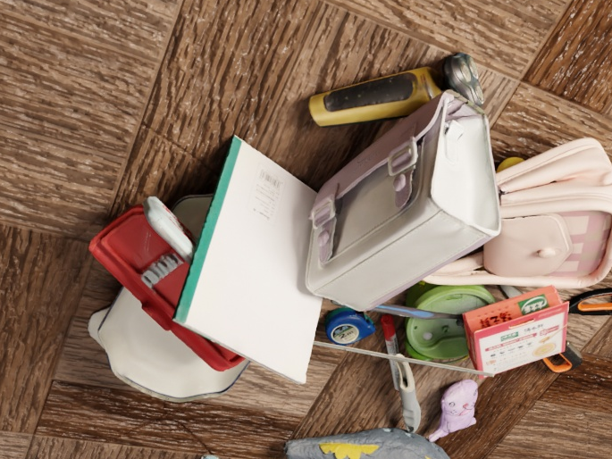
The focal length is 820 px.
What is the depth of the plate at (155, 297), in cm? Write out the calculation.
Edge pixels: (186, 196), (186, 401)
True size parallel to the image plane ≈ 22.3 cm
Size in the image = 401 - 196 = 205 px
Distance from the camera = focal length · true size / size in the image = 820 · 22.3 / 205 = 89.2 cm
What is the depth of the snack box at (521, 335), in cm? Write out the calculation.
Edge pixels: (468, 347), (568, 314)
True size parallel to the image plane ≈ 12.3 cm
Size in the image = √((568 - 468)² + (347 - 314)²) = 105 px
Distance from the camera = focal length · true size / size in the image = 820 · 12.3 / 105 = 96.1 cm
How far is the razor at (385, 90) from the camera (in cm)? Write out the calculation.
Edge pixels: (309, 102), (478, 78)
True size parallel to the image plane ≈ 16.5 cm
Size in the image = √((478 - 309)² + (102 - 78)²) = 171 px
Distance from the camera = focal length · true size / size in the image = 820 · 16.5 / 171 = 79.1 cm
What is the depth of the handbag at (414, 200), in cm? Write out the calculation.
Edge pixels: (304, 278), (492, 152)
True size parallel to the image plane ≈ 21.7 cm
Size in the image = √((492 - 304)² + (278 - 152)²) = 226 px
Distance from the camera = focal length · true size / size in the image = 820 · 21.7 / 226 = 78.7 cm
